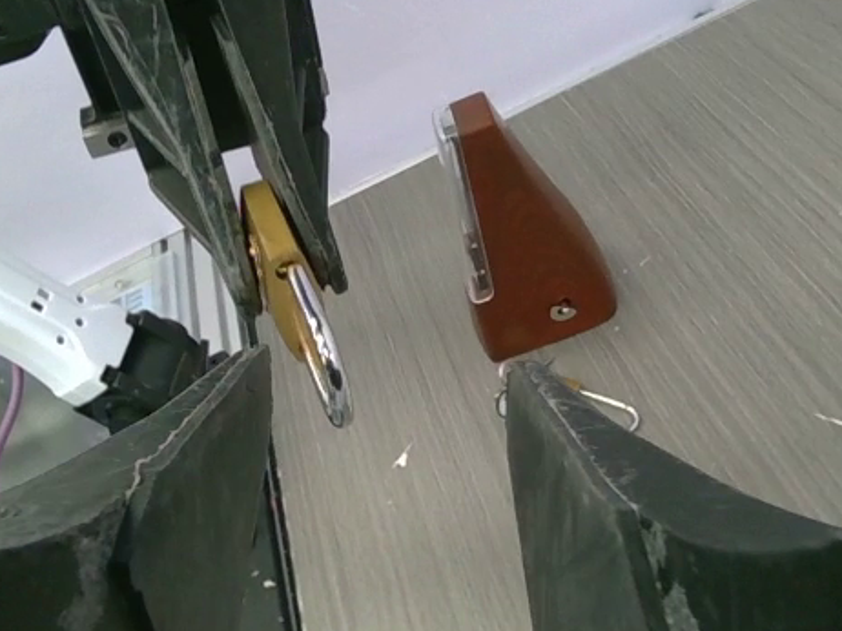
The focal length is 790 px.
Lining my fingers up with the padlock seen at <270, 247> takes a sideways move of 2.7cm to the left.
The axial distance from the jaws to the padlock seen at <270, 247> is 4.2cm.
